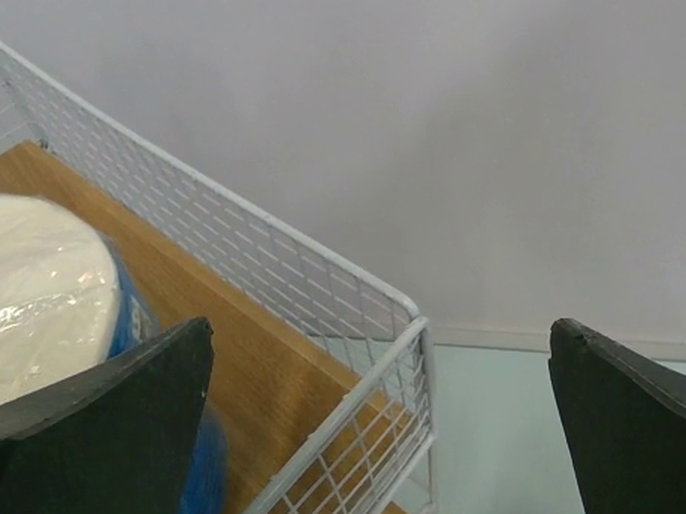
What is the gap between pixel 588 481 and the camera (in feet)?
0.384

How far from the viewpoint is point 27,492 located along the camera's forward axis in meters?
0.075

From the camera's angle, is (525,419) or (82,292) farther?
(525,419)

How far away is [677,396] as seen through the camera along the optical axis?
0.087 metres

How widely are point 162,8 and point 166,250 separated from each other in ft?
0.807

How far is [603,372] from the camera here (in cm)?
10.9

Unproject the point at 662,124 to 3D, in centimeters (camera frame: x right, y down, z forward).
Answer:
(24.7, -10.2, 43.5)

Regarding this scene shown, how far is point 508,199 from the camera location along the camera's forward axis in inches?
20.67

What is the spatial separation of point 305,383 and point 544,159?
33.6 centimetres

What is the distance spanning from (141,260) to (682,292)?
1.738ft

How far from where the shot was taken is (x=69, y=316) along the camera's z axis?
5.18 inches

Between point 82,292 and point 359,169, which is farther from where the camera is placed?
point 359,169

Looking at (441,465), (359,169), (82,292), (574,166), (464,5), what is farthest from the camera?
(441,465)

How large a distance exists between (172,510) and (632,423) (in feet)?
0.306

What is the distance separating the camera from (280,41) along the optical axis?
17.64 inches

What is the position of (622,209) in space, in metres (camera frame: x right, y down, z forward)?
(0.250, -0.042, 0.507)

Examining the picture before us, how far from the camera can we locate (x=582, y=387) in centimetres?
12.0

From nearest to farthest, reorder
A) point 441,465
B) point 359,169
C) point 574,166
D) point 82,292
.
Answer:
point 82,292 < point 574,166 < point 359,169 < point 441,465

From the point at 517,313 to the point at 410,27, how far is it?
35.8 centimetres

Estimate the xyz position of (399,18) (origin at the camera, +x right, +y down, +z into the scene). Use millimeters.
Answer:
(41, -170, 415)

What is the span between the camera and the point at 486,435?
608 millimetres

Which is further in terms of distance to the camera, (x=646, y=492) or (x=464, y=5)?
(x=464, y=5)

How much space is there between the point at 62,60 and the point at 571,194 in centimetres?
45.0
